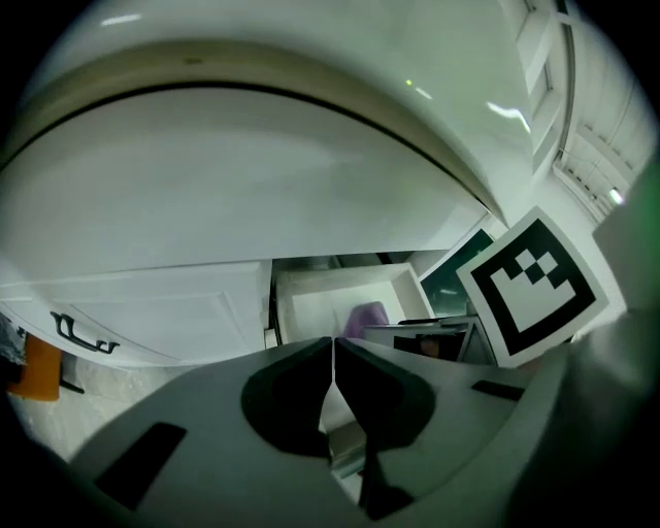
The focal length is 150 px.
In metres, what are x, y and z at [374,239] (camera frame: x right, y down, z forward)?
(0.036, -0.019, 0.128)

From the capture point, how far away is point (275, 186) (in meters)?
0.06

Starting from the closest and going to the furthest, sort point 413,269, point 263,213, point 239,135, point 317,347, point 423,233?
point 239,135
point 263,213
point 317,347
point 423,233
point 413,269

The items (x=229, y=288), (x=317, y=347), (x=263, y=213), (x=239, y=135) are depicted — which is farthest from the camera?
(x=229, y=288)

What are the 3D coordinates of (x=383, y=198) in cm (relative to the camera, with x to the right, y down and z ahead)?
(3.2, -3.9, 9.0)

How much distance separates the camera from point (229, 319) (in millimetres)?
153

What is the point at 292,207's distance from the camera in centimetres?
7.4

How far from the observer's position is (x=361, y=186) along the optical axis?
0.08m

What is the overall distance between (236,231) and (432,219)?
160 mm

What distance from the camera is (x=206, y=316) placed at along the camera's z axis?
132 mm

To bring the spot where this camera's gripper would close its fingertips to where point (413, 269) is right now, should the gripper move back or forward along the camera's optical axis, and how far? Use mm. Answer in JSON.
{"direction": "forward", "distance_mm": 182}

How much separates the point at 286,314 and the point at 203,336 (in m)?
0.14

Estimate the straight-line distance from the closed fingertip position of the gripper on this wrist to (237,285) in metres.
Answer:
0.09

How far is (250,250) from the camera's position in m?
0.09

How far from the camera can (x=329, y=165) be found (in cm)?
6.2

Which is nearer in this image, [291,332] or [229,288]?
[229,288]

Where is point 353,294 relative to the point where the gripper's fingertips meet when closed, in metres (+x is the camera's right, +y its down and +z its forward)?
(0.031, 0.006, 0.167)

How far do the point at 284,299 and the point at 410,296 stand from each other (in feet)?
0.79

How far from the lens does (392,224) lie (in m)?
0.12

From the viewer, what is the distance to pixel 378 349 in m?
0.08

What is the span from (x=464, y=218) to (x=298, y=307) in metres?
0.26

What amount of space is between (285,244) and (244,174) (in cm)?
5.0

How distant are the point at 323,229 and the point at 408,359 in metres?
0.09

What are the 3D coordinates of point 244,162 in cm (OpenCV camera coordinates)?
(-3.3, -3.8, 4.9)

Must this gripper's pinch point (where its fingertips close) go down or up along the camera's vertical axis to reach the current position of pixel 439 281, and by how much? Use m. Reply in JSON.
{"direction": "down", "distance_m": 0.061}

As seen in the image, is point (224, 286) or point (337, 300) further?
point (337, 300)
